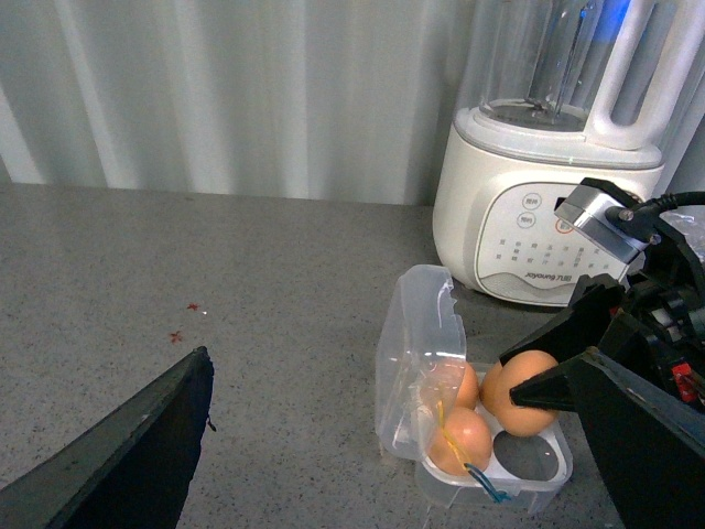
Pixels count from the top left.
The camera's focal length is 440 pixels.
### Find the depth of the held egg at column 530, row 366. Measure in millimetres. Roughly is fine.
Looks like 289 mm.

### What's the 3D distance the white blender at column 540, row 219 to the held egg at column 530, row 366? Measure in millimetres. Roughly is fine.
177 mm

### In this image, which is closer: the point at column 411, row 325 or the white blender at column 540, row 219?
Looks like the point at column 411, row 325.

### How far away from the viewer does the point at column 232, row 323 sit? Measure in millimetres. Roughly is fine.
The point at column 232, row 323 sits about 440 mm away.

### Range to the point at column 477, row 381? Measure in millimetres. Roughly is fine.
Somewhere near 329 mm.

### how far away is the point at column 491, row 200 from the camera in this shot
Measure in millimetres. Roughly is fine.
It's roughly 413 mm from the lens.

